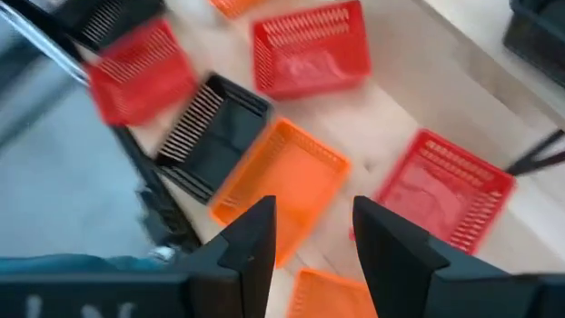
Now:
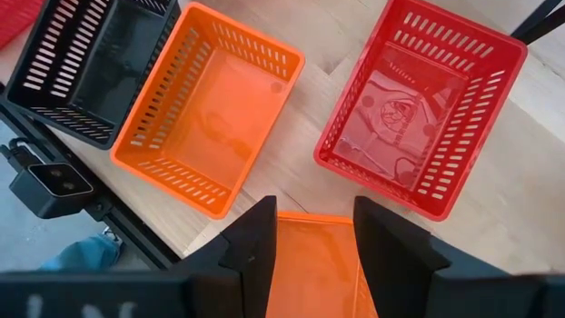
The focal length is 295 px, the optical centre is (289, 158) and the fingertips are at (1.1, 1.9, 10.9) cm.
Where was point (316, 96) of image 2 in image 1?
[358, 187]
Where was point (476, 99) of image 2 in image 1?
[481, 208]
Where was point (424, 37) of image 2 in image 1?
[444, 158]
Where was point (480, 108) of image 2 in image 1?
[484, 214]
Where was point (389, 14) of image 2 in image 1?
[416, 141]
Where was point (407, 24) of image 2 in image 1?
[431, 148]
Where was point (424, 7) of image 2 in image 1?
[442, 142]
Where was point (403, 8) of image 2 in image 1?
[427, 138]
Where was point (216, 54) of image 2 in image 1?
[289, 146]
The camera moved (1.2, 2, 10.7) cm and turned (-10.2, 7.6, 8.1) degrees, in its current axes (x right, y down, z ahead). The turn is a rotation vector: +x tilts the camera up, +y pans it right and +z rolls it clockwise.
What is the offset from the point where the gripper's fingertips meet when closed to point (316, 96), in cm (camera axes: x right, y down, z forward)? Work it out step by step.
In image 1: (358, 187)
Lens distortion: small
With the camera's turn undone = (358, 187) rotated by (10.2, -7.6, -8.1) degrees = (317, 127)
Parallax in y = 127 - 96 = 31 px
Pixels from centre = 127 - 158 = -31 px
Depth = (focal length · move down - pixels from centre · move ahead) / parallax = (295 · 2 - (-31) · 10.7) / 31 = (590 - (-331.7)) / 31 = 921.7 / 31 = 29.7 cm
Right of the camera = (x - centre x) · depth / focal length = (316 - 289) · 29.7 / 295 = 2.7 cm
Down from the camera = (y - centre y) · depth / focal length = (96 - 158) · 29.7 / 295 = -6.2 cm
Offset = (right, down, depth) - fingertips = (2.7, -6.2, 29.7) - (1.1, 1.9, 10.9) = (1.6, -8.1, 18.8) cm
Between the fingers? no
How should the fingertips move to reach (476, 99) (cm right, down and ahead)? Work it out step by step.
In image 1: (481, 208)
Lens distortion: small
With the camera's turn undone = (481, 208) rotated by (10.2, -7.6, -8.1) degrees = (430, 131)
Parallax in x = 430 - 476 = -46 px
Pixels from centre = 430 - 289 = 141 px
Depth = (focal length · move right - pixels from centre · move ahead) / parallax = (295 · 1.2 - 141 · 10.7) / (-46) = (354 - 1508.7) / (-46) = -1154.7 / (-46) = 25.1 cm
Right of the camera = (x - centre x) · depth / focal length = (476 - 289) · 25.1 / 295 = 15.9 cm
Down from the camera = (y - centre y) · depth / focal length = (99 - 158) · 25.1 / 295 = -5.0 cm
Offset = (right, down, depth) - fingertips = (15.9, -5.0, 25.1) - (1.1, 1.9, 10.9) = (14.8, -6.9, 14.2) cm
Between the fingers? no
